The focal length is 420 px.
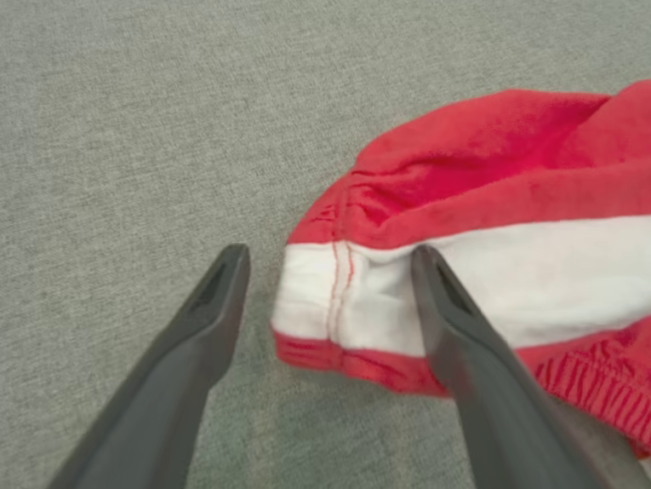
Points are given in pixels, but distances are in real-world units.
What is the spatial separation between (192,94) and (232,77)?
0.063 ft

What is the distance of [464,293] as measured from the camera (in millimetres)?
89

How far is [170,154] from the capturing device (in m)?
0.153

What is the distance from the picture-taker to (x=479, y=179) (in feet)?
0.408

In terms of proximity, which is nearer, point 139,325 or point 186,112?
point 139,325

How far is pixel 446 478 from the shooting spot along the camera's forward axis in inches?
4.82

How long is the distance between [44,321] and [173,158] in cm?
6.9

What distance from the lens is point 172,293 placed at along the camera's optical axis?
0.131m

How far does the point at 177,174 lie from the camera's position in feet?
0.491

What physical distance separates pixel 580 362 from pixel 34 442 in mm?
156

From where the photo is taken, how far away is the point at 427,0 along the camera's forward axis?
8.68 inches

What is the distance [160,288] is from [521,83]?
0.184 metres

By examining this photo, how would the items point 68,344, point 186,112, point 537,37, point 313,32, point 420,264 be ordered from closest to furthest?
1. point 420,264
2. point 68,344
3. point 186,112
4. point 313,32
5. point 537,37

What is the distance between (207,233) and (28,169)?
0.069 meters

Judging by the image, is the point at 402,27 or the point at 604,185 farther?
the point at 402,27

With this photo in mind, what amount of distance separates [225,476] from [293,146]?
0.374 feet

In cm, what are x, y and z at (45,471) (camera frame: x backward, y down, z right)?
(-10.8, 6.1, -7.5)

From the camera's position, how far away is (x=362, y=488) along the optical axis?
0.118 meters

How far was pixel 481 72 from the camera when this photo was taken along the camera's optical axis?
0.644ft

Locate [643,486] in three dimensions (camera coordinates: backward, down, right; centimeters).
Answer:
(-13.1, 7.7, 10.1)

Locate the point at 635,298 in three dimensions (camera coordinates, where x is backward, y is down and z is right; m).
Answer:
(-0.110, 0.014, 0.082)

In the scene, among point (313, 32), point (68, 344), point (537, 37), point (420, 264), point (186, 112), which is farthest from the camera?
point (537, 37)
